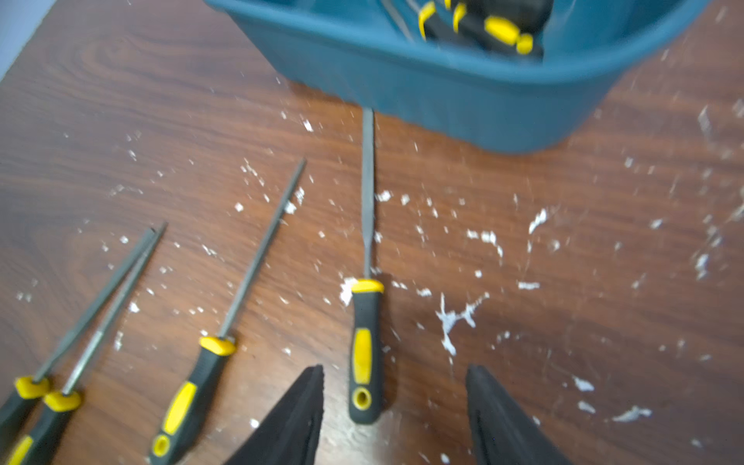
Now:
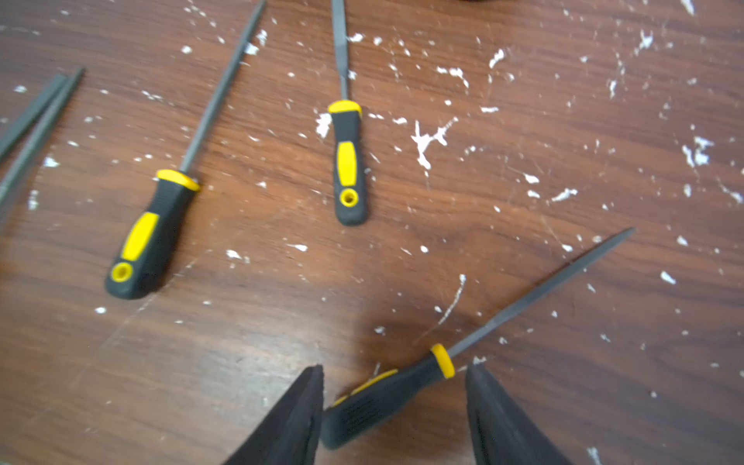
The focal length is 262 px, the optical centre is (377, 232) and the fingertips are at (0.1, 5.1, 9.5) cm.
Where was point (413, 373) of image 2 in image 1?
out of view
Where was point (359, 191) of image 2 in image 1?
[372, 390]
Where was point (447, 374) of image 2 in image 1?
out of view
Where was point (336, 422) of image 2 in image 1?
out of view
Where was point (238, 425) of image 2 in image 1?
out of view
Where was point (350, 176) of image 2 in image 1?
[364, 373]
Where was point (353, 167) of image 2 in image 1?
[368, 362]
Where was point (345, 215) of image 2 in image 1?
[357, 415]
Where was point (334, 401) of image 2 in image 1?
out of view
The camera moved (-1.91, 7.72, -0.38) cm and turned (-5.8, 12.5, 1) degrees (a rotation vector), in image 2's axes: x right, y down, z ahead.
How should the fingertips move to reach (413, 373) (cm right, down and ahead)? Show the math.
In image 1: out of view, so can't triangulate
Estimated depth ~ 11.8 cm
Right of the camera ~ 1.6 cm
Down from the camera ~ 5.9 cm
From the fingertips = (right, down, depth) - fingertips = (1.6, 5.9, 11.8) - (0.1, 5.1, 9.5) = (1.5, 0.8, 2.3) cm
Between the fingers? no
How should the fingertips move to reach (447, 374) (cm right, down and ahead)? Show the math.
In image 1: out of view, so can't triangulate
Estimated depth ~ 11.8 cm
Right of the camera ~ 3.2 cm
Down from the camera ~ 5.9 cm
From the fingertips = (right, down, depth) - fingertips = (3.2, 5.9, 11.8) - (0.1, 5.1, 9.5) = (3.1, 0.8, 2.3) cm
Between the fingers? no
